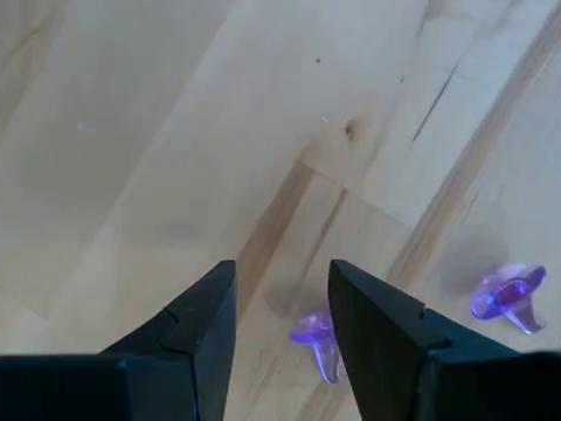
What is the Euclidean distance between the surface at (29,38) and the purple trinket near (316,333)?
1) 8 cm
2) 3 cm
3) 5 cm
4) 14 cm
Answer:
4
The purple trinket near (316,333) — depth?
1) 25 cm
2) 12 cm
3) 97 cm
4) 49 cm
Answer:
2
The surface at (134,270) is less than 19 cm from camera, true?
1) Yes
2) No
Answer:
1
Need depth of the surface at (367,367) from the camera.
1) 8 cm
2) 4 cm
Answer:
1
